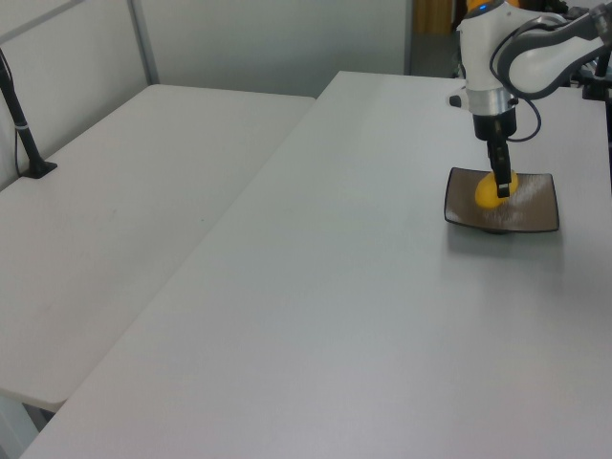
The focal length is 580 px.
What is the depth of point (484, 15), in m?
0.96
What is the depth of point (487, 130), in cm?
106.9
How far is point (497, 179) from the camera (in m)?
1.09
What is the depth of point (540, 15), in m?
0.96
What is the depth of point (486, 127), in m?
1.07
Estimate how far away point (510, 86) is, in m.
0.92
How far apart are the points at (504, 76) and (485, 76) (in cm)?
9.4
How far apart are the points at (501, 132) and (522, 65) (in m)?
0.20
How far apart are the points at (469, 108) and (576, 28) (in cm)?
25.5
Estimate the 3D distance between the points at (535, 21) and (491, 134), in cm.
20.6
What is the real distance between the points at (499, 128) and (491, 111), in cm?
4.1
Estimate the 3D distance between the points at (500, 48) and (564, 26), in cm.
10.1
